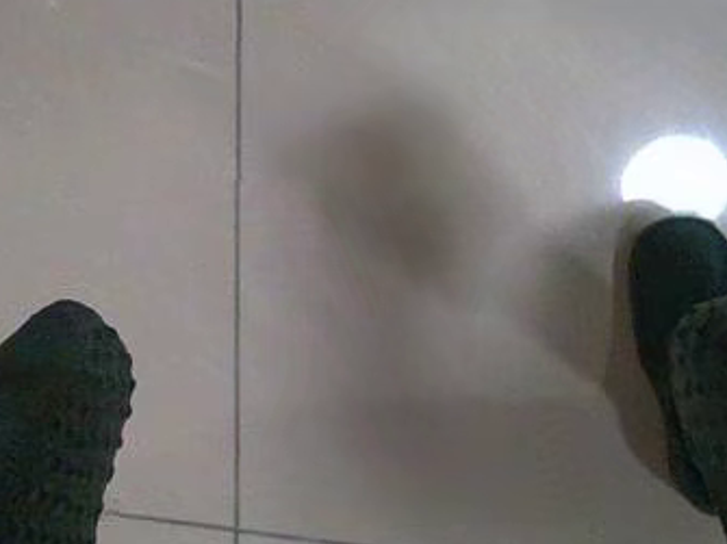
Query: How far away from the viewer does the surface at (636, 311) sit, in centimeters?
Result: It's roughly 56.7 centimeters from the lens.
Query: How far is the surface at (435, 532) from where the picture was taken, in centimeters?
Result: About 61.0 centimeters.
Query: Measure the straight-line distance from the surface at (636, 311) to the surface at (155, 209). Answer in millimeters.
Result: approx 335 millimeters
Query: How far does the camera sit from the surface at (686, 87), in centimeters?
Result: 55.6 centimeters.
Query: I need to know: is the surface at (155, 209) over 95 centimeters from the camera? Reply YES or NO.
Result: NO.
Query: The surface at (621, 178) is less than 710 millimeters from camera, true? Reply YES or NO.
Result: YES.
